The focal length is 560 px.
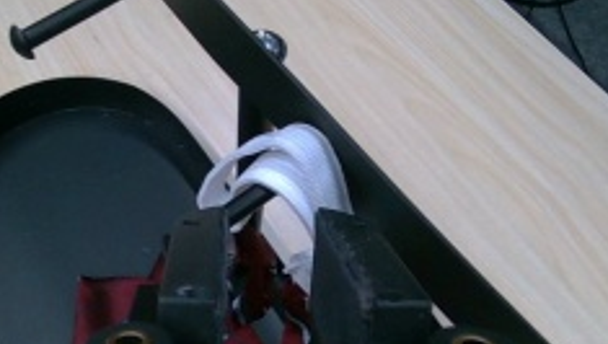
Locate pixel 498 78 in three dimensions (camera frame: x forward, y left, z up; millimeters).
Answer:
(393, -123, 59)

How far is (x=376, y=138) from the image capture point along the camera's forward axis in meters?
0.357

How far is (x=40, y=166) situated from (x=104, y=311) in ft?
0.332

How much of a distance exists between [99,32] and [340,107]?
0.550ft

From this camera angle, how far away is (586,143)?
0.376 m

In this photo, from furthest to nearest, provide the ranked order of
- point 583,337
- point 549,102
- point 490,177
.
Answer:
point 549,102 → point 490,177 → point 583,337

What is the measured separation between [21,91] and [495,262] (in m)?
0.282

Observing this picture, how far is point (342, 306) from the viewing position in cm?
8.0

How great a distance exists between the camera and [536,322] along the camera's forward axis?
0.314 meters

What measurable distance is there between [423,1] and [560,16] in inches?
48.60

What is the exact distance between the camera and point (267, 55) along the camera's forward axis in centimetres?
12.2

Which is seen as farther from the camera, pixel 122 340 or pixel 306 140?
pixel 306 140

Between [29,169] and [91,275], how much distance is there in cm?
7.8

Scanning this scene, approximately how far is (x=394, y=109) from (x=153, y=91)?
152mm

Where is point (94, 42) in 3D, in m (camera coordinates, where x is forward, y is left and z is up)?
(0.364, 0.140, 0.086)

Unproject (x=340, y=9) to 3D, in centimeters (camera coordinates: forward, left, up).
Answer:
(40.5, -2.3, 11.2)

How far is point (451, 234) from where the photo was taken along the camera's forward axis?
33.2 centimetres

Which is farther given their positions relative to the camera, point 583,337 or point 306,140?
point 583,337

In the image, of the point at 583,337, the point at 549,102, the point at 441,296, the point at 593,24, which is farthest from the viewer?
the point at 593,24

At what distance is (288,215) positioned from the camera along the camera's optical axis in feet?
1.048

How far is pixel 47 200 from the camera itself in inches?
11.93

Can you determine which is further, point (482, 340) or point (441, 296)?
point (441, 296)

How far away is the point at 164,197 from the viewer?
313 millimetres
